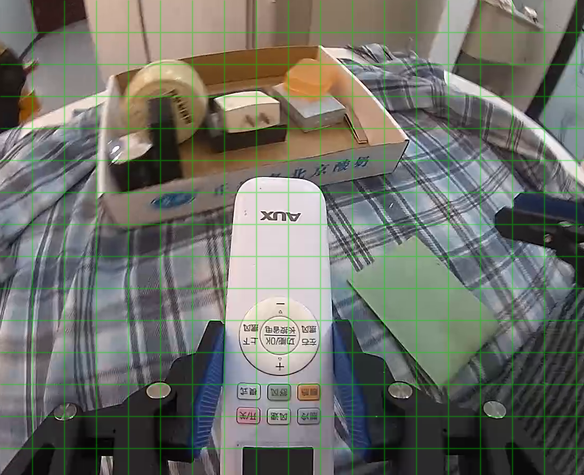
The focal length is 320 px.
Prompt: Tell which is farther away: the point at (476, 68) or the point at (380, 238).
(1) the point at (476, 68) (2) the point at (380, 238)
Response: (1)

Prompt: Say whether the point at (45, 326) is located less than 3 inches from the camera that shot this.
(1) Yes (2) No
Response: (2)

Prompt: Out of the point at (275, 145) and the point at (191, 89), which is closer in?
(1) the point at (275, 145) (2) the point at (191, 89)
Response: (2)

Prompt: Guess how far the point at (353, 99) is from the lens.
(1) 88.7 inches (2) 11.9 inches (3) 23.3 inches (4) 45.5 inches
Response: (2)

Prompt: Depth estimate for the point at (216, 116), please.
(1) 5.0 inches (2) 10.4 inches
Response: (2)

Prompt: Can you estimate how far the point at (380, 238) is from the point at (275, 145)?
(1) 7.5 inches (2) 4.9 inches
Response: (2)

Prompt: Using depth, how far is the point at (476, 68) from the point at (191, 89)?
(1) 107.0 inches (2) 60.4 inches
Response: (1)

